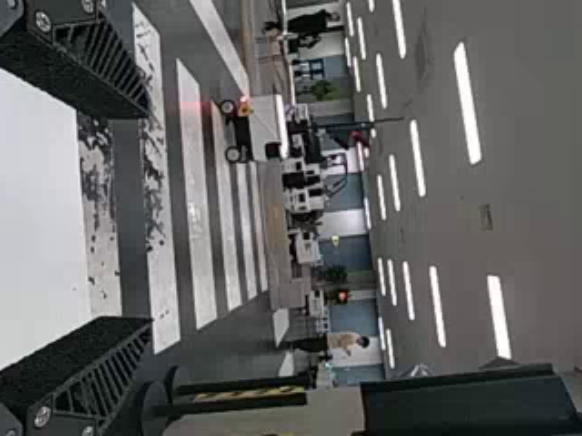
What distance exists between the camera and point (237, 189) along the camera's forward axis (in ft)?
16.358

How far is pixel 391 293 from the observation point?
1101.8cm

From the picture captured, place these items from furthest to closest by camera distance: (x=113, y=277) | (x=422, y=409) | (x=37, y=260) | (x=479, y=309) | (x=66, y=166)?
(x=479, y=309), (x=113, y=277), (x=422, y=409), (x=66, y=166), (x=37, y=260)

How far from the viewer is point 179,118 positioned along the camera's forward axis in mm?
3229

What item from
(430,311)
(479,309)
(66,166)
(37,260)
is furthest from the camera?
(430,311)

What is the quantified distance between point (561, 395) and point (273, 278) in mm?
5555

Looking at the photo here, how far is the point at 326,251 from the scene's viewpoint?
48.106ft

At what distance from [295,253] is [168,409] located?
7.219m

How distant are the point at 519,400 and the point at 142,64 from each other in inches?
108.45

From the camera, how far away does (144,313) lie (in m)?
2.313

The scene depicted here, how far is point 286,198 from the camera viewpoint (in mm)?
9381

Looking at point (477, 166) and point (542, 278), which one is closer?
point (542, 278)

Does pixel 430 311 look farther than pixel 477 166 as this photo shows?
Yes

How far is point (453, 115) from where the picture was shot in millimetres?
4589

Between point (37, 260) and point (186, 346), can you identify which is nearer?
point (37, 260)

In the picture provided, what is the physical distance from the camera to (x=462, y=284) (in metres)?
4.920

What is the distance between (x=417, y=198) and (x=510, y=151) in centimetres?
359.3

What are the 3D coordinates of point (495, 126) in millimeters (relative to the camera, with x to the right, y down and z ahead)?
(1851, -832, 3530)

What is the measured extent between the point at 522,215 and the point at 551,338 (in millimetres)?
981

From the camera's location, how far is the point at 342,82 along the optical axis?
1424.1cm

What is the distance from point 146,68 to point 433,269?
518.5 cm

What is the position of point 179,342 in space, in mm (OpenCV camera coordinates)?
(-777, 868, 2755)

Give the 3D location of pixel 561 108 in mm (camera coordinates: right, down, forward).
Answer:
(1779, -725, 2556)
